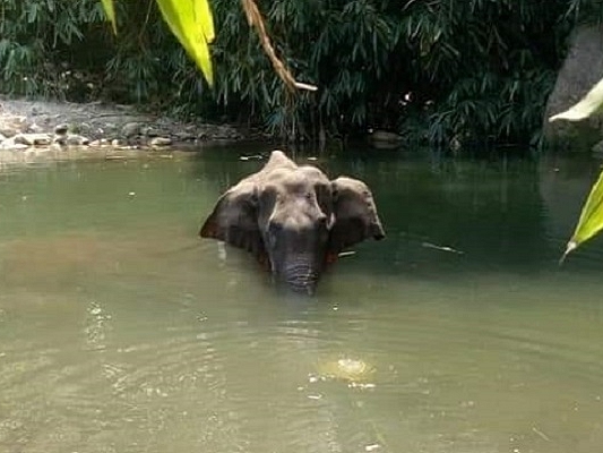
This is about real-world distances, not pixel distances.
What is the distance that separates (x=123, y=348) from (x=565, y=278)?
7.57 feet

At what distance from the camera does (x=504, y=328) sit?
16.4 feet

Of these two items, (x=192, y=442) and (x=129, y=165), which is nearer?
(x=192, y=442)

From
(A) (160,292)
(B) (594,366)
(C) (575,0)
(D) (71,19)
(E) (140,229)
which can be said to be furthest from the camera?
(D) (71,19)

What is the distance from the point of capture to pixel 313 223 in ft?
19.5

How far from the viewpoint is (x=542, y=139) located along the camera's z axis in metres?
12.2

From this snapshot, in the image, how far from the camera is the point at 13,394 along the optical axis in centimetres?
414

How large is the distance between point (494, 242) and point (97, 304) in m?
2.51

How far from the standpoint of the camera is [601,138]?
12.1 m

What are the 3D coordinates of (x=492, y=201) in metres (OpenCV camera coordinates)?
(1.35, -0.18, 8.55)

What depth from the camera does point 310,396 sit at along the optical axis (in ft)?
13.5

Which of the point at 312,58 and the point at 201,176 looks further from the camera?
the point at 312,58

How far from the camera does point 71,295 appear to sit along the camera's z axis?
5612 mm

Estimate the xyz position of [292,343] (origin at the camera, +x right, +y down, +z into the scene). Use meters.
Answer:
(-0.04, 0.46, 4.78)

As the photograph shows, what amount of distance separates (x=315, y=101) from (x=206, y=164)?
2.65 meters

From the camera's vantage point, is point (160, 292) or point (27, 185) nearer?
point (160, 292)

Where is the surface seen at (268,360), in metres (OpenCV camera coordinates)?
(-0.12, 0.51, 4.58)

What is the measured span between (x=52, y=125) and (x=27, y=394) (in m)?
10.0

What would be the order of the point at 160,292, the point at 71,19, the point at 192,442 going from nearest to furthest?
the point at 192,442
the point at 160,292
the point at 71,19

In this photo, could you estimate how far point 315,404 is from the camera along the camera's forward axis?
402 cm

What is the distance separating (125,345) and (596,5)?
848cm

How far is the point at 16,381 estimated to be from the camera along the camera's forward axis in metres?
4.30

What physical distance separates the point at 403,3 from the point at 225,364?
8.82 meters
